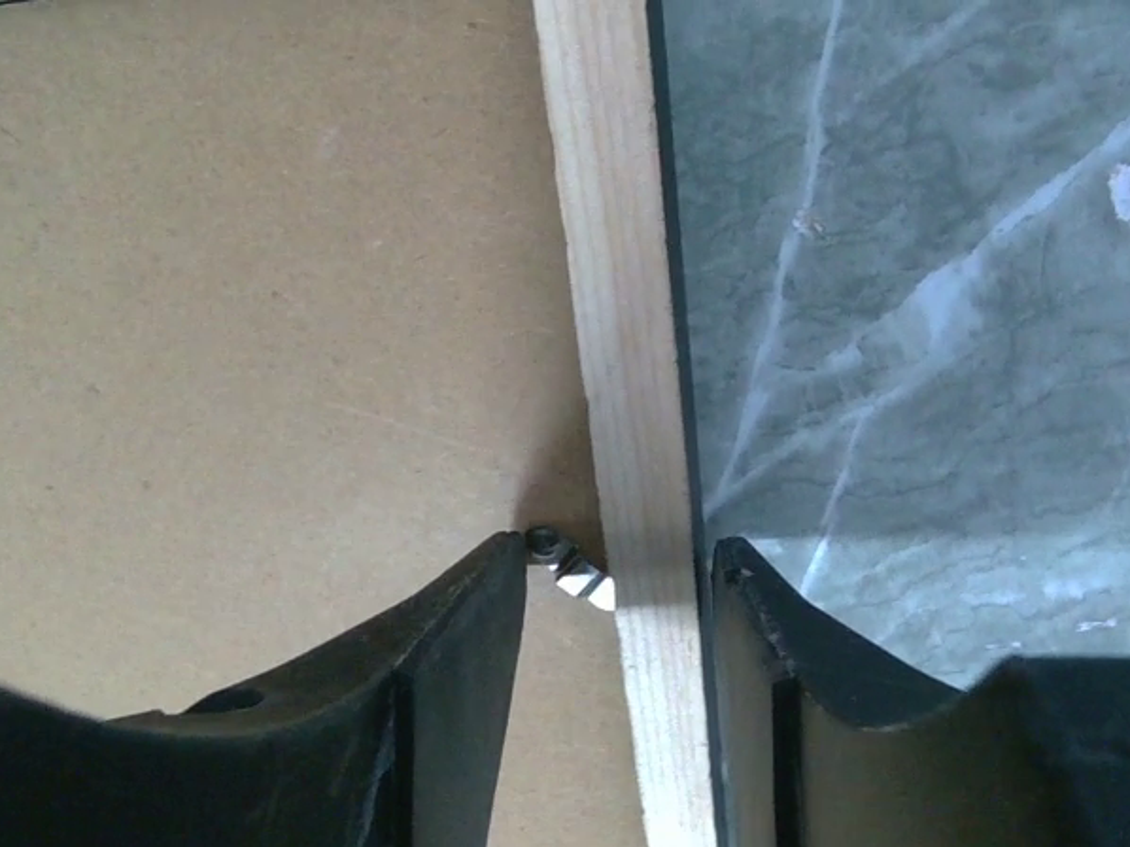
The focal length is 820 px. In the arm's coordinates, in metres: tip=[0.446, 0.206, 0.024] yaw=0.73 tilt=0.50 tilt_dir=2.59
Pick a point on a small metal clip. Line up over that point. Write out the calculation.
Small metal clip: pixel (582, 577)
Where the gripper would land: (618, 552)
Offset right in the picture ~ -0.009 m
Offset up in the picture ~ -0.010 m
Picture right, in the arm's axes = (cos(yaw), sin(yaw)) = (cos(0.73), sin(0.73)) = (0.745, 0.667)
Picture up, in the arm's axes = (-sin(yaw), cos(yaw)) = (-0.667, 0.745)
Move = offset right * picture right + offset up * picture up = -0.009 * (0.745, 0.667) + (-0.010) * (-0.667, 0.745) = (0.000, -0.013) m
New position = tip + move = (0.446, 0.206) + (0.000, -0.013) = (0.446, 0.193) m
Length of the move = sqrt(0.000**2 + (-0.013)**2) = 0.013 m
Lined up to begin with (within 0.02 m)? 0.013 < 0.02, so yes
